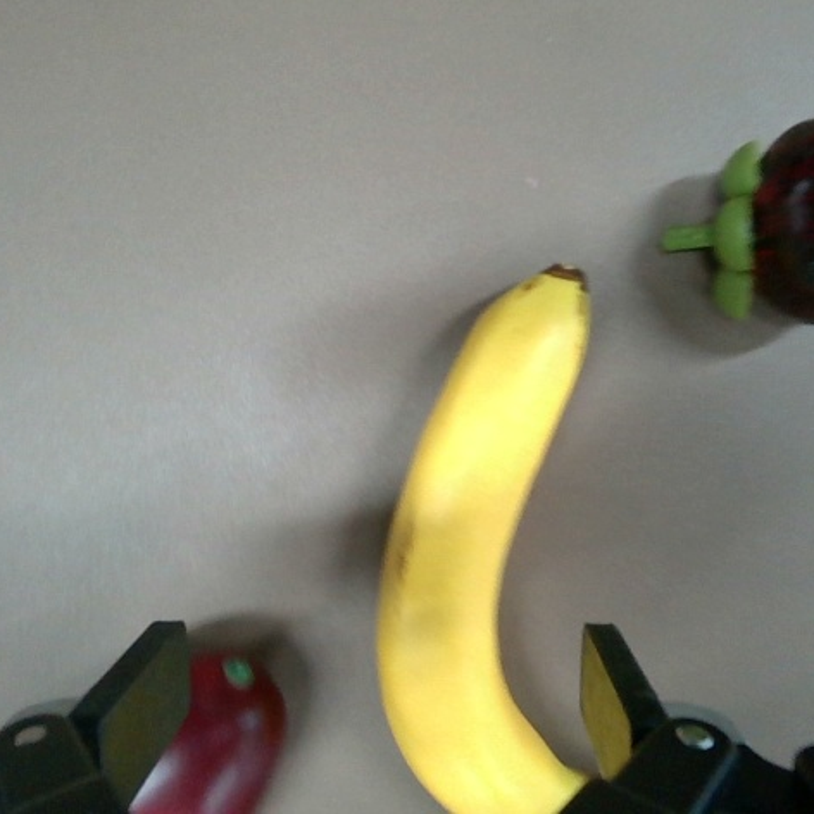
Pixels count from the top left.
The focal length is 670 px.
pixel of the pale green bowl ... pale green bowl not visible
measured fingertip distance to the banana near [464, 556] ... 4.5 cm
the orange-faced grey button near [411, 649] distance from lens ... no orange-faced grey button in this image
